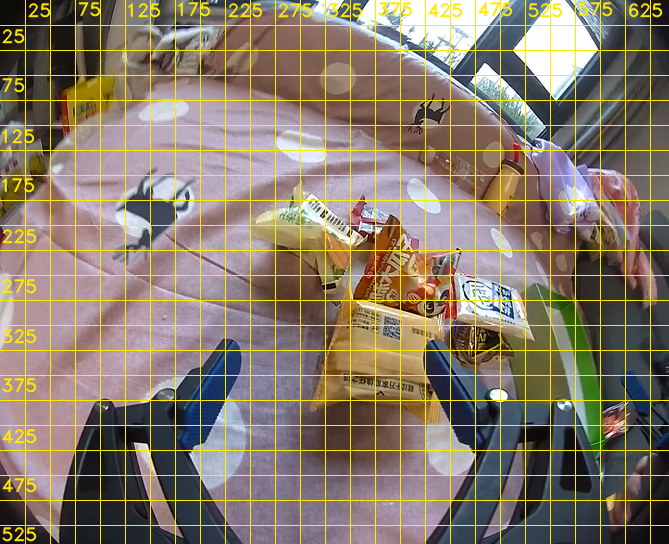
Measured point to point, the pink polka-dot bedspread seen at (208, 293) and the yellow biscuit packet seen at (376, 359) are eleven centimetres apart.
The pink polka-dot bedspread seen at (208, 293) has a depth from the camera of sixteen centimetres.
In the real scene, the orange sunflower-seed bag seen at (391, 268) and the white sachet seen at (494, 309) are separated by ten centimetres, point to point.
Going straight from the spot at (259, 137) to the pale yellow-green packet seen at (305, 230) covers eighteen centimetres.
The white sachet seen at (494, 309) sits nineteen centimetres from the camera.
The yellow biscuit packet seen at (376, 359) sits fourteen centimetres from the camera.
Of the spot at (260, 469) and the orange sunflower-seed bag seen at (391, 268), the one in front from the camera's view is the spot at (260, 469).
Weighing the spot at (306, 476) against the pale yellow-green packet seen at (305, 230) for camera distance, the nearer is the spot at (306, 476).
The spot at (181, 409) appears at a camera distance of six centimetres.
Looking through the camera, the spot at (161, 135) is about twenty centimetres away.
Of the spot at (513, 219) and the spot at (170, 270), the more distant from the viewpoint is the spot at (513, 219).
